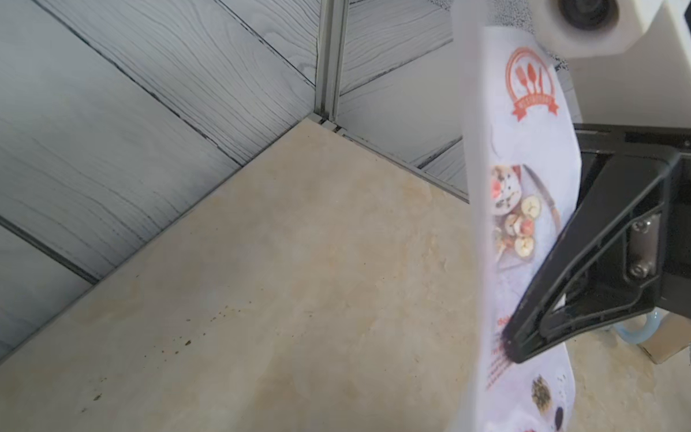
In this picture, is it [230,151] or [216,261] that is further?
[230,151]

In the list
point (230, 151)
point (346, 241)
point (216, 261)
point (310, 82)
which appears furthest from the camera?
point (310, 82)

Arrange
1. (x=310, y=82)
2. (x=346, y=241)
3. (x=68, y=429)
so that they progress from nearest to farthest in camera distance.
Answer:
(x=68, y=429)
(x=346, y=241)
(x=310, y=82)

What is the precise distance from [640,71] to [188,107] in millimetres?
445

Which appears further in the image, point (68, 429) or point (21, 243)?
point (21, 243)

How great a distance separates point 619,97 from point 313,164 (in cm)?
50.2

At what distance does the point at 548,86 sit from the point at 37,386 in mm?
447

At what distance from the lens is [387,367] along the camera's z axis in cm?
41.2

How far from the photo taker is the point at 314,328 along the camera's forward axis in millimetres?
434

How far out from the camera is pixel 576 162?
127 mm

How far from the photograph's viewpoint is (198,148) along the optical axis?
50.9cm

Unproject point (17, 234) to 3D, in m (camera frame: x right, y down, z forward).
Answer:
(-0.262, 0.018, 0.371)

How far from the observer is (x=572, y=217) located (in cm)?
12.5

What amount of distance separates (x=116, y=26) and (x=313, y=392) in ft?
1.139

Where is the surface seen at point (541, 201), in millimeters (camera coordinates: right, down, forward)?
(64, -5, 118)

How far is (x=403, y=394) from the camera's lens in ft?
1.291

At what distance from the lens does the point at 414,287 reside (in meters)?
0.488

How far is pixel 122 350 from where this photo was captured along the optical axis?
0.398 metres

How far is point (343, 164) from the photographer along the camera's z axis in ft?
2.056

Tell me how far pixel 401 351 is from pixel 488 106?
0.365 meters

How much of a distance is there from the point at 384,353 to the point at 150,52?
0.358m

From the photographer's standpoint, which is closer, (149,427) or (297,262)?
(149,427)

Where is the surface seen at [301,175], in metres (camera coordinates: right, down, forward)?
(-0.057, -0.052, 0.594)
